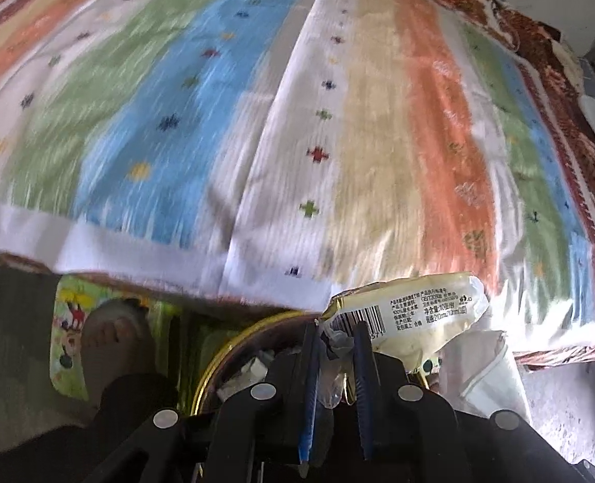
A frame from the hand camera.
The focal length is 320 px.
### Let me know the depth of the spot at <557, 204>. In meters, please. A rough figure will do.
approx. 0.41 m

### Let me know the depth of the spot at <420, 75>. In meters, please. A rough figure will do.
approx. 0.41 m

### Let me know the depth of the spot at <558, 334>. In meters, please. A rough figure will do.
approx. 0.34 m

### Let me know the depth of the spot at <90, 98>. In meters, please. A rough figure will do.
approx. 0.25 m

